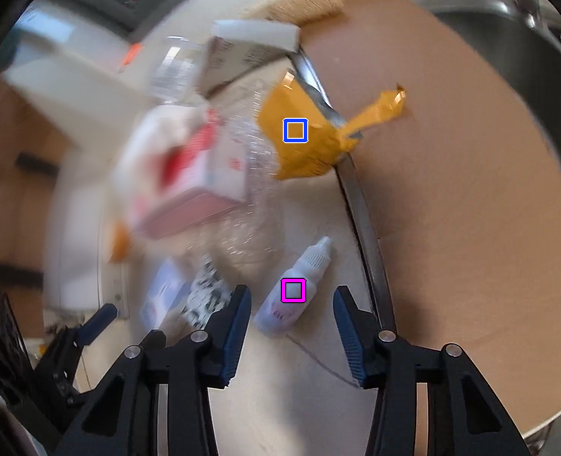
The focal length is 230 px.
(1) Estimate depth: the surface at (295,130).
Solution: about 12.9 centimeters
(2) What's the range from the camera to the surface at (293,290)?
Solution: about 13.1 centimeters
